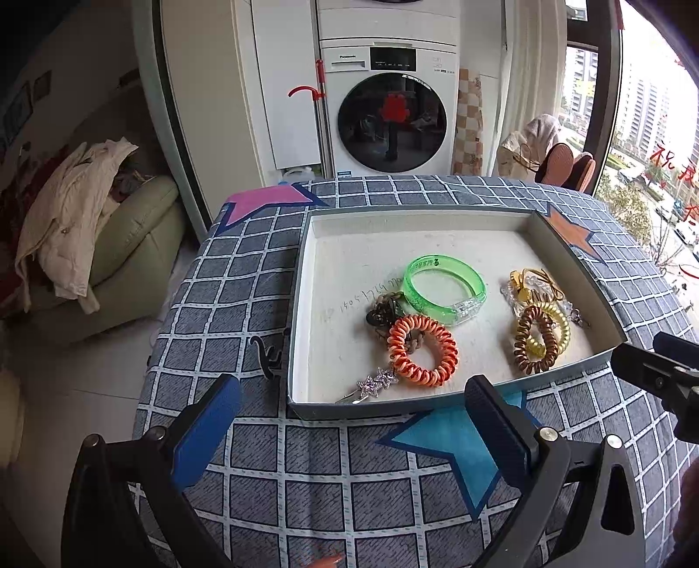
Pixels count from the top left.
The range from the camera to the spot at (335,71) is 0.808m.
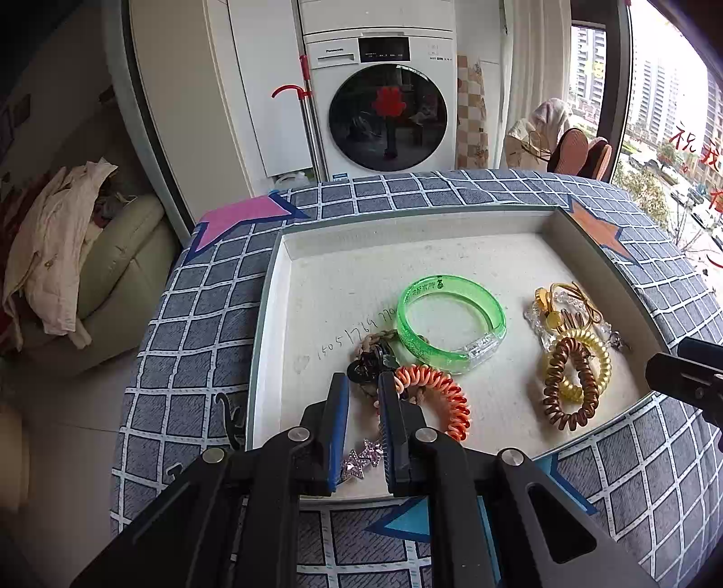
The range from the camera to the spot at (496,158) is 1.184m.
